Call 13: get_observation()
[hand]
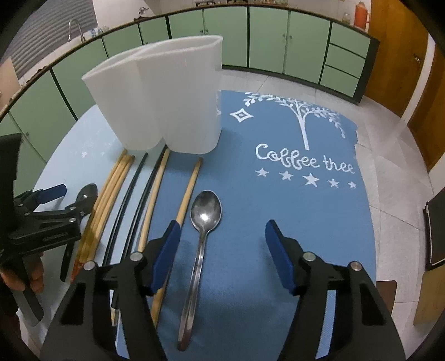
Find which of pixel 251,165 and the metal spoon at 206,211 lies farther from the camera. I'd go with pixel 251,165.
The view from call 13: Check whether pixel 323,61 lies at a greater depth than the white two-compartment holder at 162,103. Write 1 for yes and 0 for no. 1
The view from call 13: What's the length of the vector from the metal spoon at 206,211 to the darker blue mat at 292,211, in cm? Estimated: 8.1 cm.
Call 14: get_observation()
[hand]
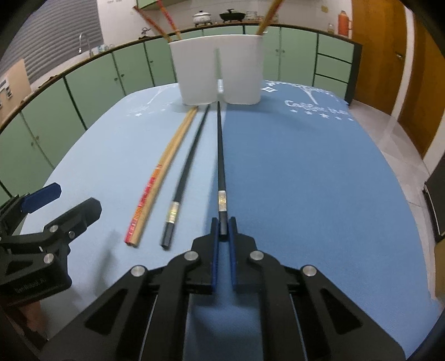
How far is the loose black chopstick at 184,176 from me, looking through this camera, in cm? Roughly 16.3 cm.
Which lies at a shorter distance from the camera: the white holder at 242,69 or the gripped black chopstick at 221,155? The gripped black chopstick is in front.
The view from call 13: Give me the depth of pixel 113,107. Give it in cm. Around 14.3 cm.
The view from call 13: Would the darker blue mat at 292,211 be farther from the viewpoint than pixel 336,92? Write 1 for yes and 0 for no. 0
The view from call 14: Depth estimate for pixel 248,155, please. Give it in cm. 18.0 cm.
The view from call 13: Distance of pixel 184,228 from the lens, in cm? Close to 14.9 cm.
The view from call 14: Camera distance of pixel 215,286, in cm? It's about 6.4 cm away.
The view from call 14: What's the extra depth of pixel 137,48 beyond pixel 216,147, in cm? Depth difference is 95.3 cm.
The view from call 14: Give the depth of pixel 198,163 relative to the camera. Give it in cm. It's 17.7 cm away.
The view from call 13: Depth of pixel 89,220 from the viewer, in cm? 14.9 cm.
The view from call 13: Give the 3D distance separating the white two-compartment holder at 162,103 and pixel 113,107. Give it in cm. It comes to 6.1 cm.
